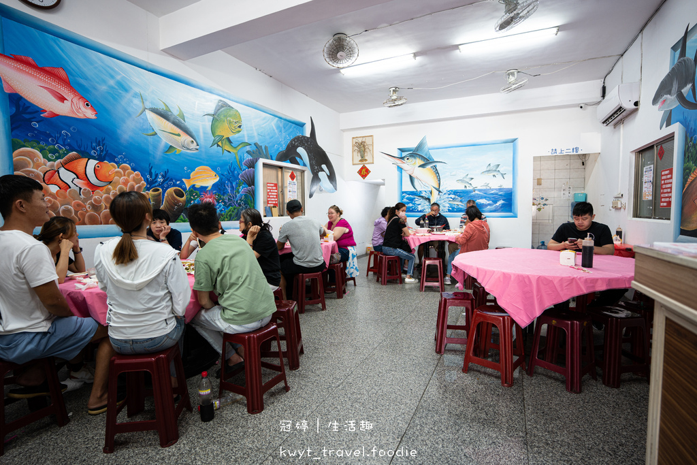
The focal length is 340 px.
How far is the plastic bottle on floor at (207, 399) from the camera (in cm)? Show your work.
Opposite edges: (204, 371), (207, 421)
Real span ≈ 30.2 cm
Span in pixels = √((207 − 204)² + (421 − 371)²) = 50 px
Depth = focal length × real span / span in pixels = 340 × 30.2 / 50 = 205.4 cm
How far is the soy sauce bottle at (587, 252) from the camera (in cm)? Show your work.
Opposite edges: (588, 233), (587, 267)
Real span ≈ 25.1 cm
Span in pixels = √((588 − 587)² + (267 − 233)²) = 34 px
Depth = focal length × real span / span in pixels = 340 × 25.1 / 34 = 251.0 cm
